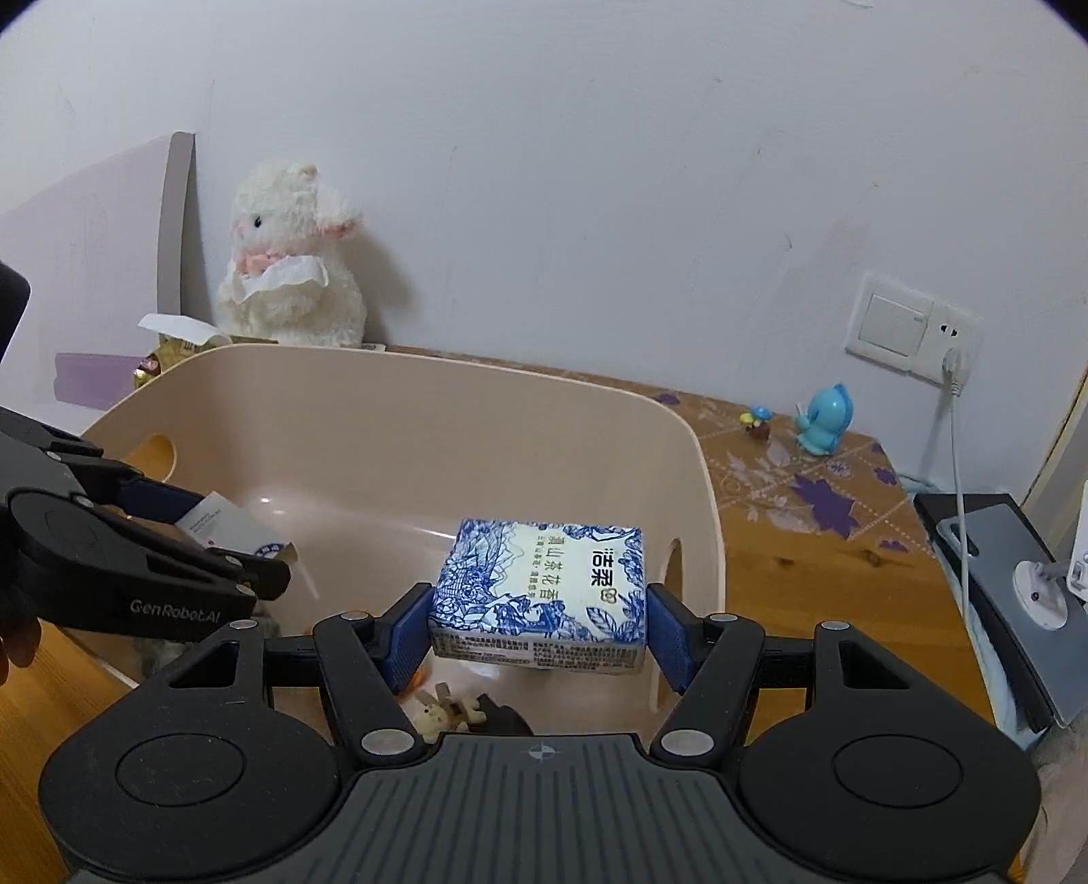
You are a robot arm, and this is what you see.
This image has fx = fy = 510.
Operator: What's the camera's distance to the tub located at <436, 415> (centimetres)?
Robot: 27.3 cm
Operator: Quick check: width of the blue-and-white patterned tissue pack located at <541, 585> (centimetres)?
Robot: 5.6 cm
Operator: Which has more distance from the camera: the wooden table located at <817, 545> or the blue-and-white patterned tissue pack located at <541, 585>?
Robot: the wooden table
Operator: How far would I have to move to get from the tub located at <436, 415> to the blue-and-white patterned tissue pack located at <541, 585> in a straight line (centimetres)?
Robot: 16.3 cm
